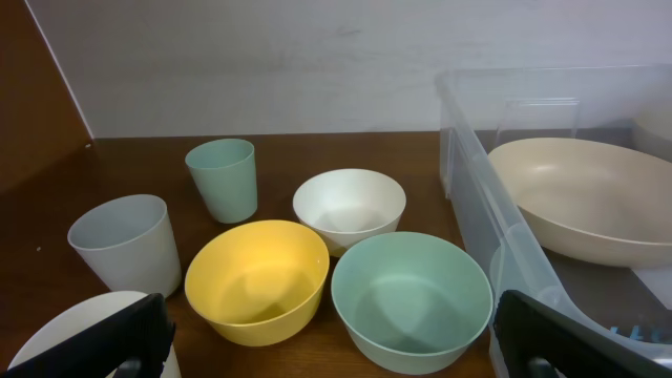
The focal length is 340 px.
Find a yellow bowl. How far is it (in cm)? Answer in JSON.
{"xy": [257, 277], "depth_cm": 31.1}
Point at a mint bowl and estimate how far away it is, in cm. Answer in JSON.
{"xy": [412, 299], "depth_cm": 30.1}
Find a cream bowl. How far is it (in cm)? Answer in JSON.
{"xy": [588, 200], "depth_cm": 40.8}
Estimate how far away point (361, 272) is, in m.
0.303
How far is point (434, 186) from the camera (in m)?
0.461
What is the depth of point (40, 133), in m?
0.564
